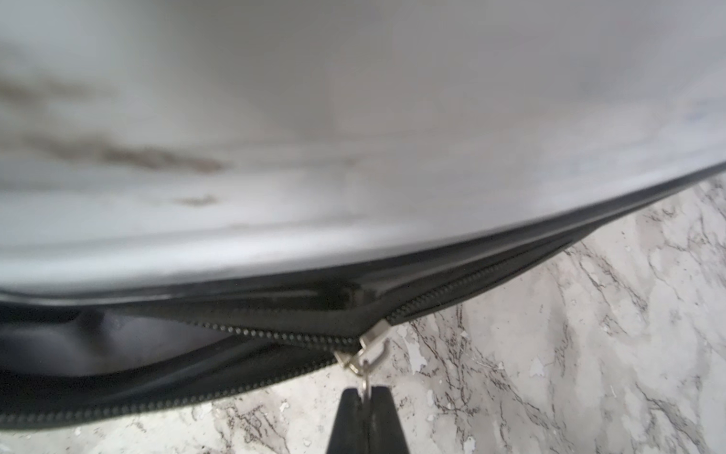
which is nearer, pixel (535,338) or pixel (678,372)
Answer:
Pixel (535,338) is in front.
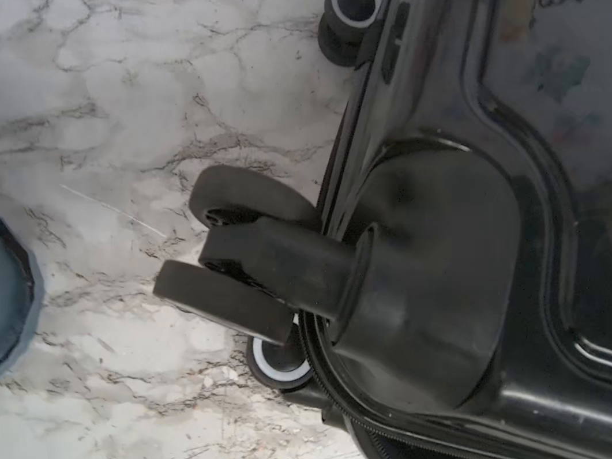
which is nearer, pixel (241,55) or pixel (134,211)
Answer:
Pixel (134,211) is in front.
